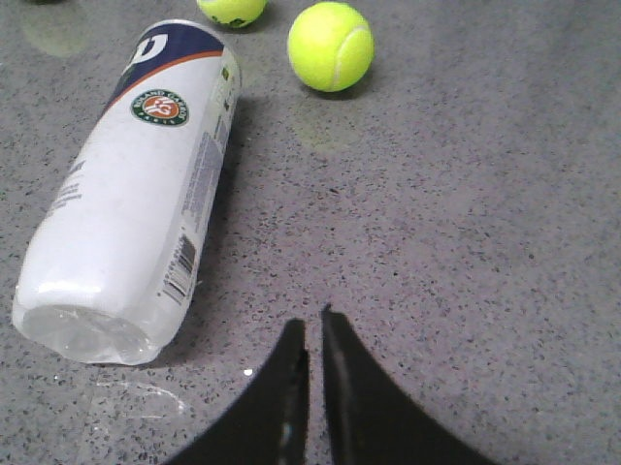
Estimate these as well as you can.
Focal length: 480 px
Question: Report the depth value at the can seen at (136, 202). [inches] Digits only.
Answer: 8.5

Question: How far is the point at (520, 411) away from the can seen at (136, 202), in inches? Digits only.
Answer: 8.0

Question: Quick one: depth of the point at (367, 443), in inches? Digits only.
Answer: 2.6

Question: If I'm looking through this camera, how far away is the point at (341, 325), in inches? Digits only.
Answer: 4.2

